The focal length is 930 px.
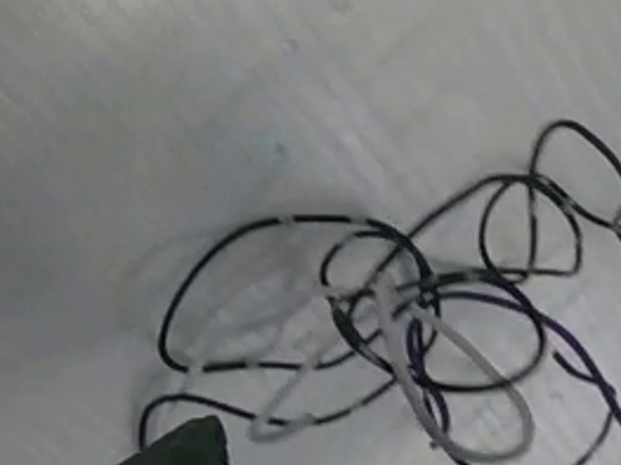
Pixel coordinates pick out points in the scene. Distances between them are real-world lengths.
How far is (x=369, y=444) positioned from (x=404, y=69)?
0.080 m

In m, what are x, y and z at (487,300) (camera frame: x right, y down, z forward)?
(0.038, 0.015, 0.198)

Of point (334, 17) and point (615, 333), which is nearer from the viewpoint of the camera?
point (334, 17)

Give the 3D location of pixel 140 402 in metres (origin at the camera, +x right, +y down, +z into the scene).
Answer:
(-0.032, 0.032, 0.179)

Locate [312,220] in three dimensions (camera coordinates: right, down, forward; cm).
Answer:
(0.1, -0.2, 18.0)

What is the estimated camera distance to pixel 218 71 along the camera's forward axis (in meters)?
0.166

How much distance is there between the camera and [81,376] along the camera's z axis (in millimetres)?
174

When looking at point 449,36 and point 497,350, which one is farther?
point 497,350

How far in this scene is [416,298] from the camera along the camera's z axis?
19.2cm

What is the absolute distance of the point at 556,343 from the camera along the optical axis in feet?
0.681

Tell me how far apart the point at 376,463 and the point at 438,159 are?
2.69 inches

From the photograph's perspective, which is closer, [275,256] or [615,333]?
[275,256]

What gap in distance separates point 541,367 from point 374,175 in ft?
0.212

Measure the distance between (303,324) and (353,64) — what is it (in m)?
0.051

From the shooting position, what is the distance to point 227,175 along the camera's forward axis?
172 millimetres

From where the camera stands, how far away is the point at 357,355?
19.1 centimetres

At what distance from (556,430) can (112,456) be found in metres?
0.103

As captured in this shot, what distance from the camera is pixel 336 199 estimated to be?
0.180m

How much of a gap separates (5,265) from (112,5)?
4.6 centimetres

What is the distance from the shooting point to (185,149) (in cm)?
16.8

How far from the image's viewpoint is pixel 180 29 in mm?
162
